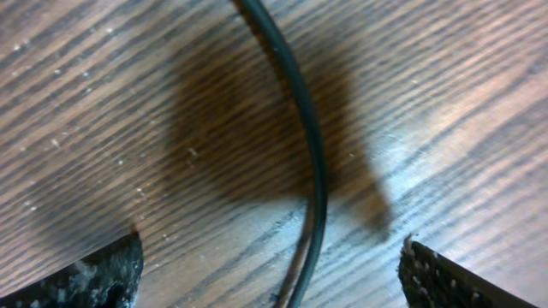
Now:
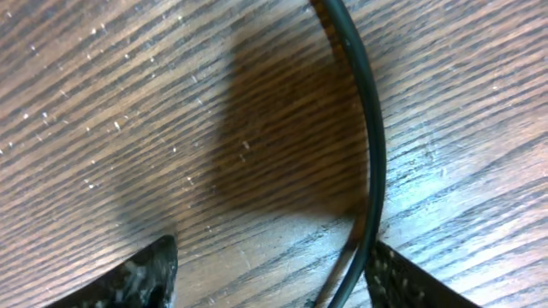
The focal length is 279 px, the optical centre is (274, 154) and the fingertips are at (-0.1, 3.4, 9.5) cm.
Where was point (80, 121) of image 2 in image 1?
[13, 142]
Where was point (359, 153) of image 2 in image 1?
[302, 150]
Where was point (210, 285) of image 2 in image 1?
[173, 293]
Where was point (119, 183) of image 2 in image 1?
[65, 202]
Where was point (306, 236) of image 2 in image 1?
[262, 233]
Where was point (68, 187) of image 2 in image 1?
[8, 212]
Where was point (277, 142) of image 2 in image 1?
[223, 146]
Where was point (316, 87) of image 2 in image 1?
[254, 91]
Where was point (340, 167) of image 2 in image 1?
[287, 165]
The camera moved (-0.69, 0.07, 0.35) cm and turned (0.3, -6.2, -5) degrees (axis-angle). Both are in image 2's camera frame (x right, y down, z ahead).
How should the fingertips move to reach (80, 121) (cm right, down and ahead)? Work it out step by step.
Same point in image 1: (13, 142)
Lens distortion: small
Corrected for the turn = (13, 142) rotated by (-0.3, 6.2, 5) degrees = (66, 125)
Shift in x = 66 - 80 = -14 px
Pixels from centre = 66 - 274 = -208 px
Depth = (focal length * move right - pixels from centre * move ahead) / shift = (279 * (-0.69) - (-208) * 0.35) / (-14) = (-192.51 - (-72.8)) / (-14) = -119.71 / (-14) = 8.6 cm
Right of the camera = (x - centre x) * depth / focal length = (80 - 274) * 8.6 / 279 = -6.0 cm
Down from the camera = (y - centre y) * depth / focal length = (121 - 154) * 8.6 / 279 = -1.0 cm
From the fingertips = (right, down, depth) - fingertips = (-6.0, -1.0, 8.6) - (-0.1, 3.4, 9.5) = (-5.9, -4.4, -0.9) cm
Would the fingertips close on that exact spot? no
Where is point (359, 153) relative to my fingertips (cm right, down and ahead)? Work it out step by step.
Same point in image 1: (302, 150)
Lens distortion: small
Corrected for the turn = (302, 150) rotated by (-0.3, 6.2, 5) degrees = (333, 155)
Shift in x = 333 - 359 = -26 px
Pixels from centre = 333 - 274 = 59 px
Depth = (focal length * move right - pixels from centre * move ahead) / shift = (279 * (-0.69) - 59 * 0.35) / (-26) = (-192.51 - 20.65) / (-26) = -213.16 / (-26) = 8.2 cm
Right of the camera = (x - centre x) * depth / focal length = (359 - 274) * 8.2 / 279 = 2.5 cm
Down from the camera = (y - centre y) * depth / focal length = (153 - 154) * 8.2 / 279 = 0.0 cm
From the fingertips = (right, down, depth) - fingertips = (2.5, 0.0, 8.2) - (-0.1, 3.4, 9.5) = (2.6, -3.4, -1.3) cm
Would the fingertips close on that exact spot? no
